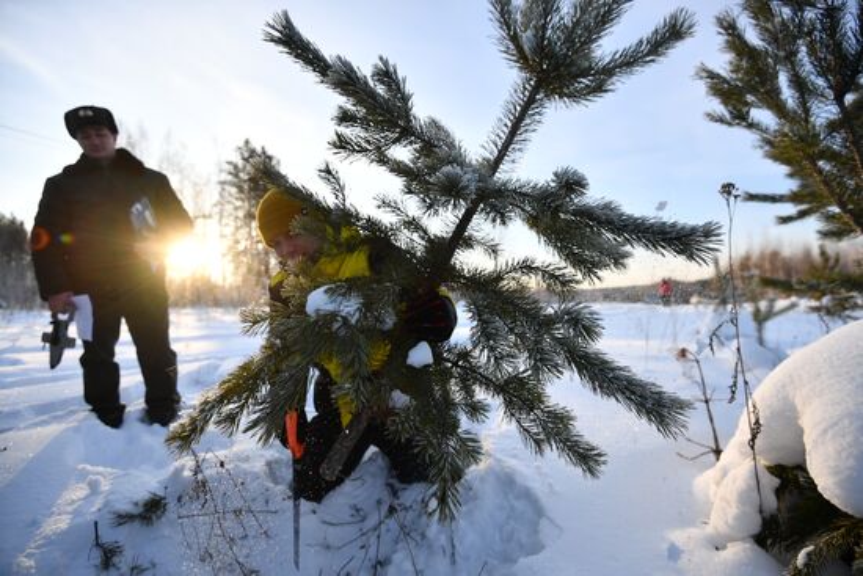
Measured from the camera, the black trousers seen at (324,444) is 217 cm away.
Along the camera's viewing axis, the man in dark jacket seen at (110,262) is 302 cm out.
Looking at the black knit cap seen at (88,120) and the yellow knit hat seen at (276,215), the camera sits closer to the yellow knit hat.
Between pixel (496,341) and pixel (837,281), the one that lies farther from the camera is pixel (837,281).
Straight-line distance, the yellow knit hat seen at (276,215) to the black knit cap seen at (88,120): 185 cm.
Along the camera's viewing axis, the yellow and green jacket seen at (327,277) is 158 cm out.
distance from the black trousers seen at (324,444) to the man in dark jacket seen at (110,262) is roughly 193 cm
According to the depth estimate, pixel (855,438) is 139 cm from the camera.
